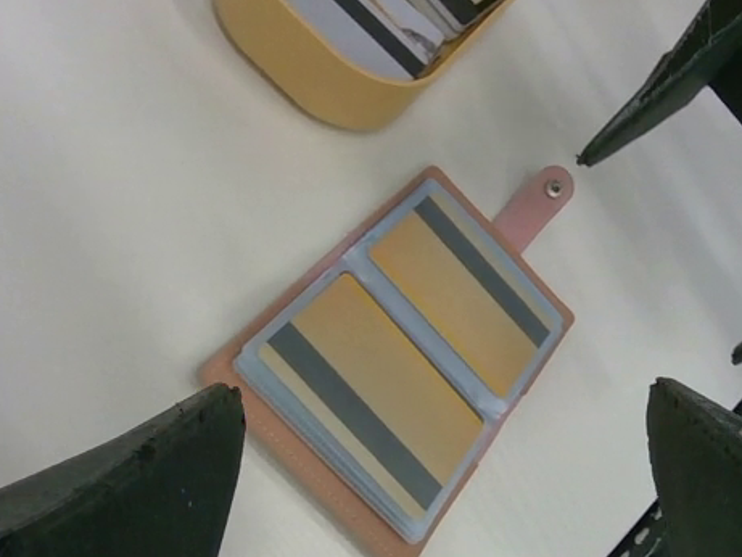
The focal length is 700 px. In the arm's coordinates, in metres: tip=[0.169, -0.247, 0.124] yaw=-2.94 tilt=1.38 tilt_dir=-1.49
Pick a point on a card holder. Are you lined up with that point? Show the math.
Card holder: pixel (391, 358)
Spot straight below the gripper: (262, 494)
Gap right in the image ~ 0.042 m
Gap up in the image ~ 0.056 m
Image right, in the arm's axes = (cos(yaw), sin(yaw)) = (cos(-2.94), sin(-2.94)) = (-0.980, -0.200)
Image up, in the arm's axes = (-sin(yaw), cos(yaw)) = (0.200, -0.980)
Move = gap right * image right + gap up * image up = 0.042 * (-0.980, -0.200) + 0.056 * (0.200, -0.980) = (-0.030, -0.063) m
New position = tip + move = (0.169, -0.247) + (-0.030, -0.063) = (0.139, -0.310) m
Length of the move = sqrt((-0.030)**2 + (-0.063)**2) = 0.070 m
Lined up (within 0.02 m)? 0.070 >= 0.02, so no
